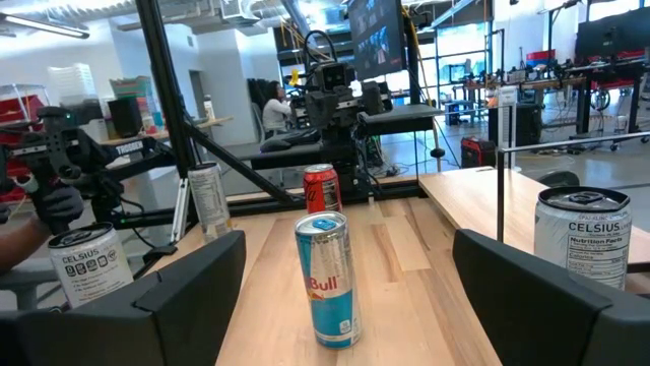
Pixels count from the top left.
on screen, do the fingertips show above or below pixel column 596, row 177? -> below
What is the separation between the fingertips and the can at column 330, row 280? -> approximately 22.1 cm
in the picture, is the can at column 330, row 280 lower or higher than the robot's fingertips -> lower
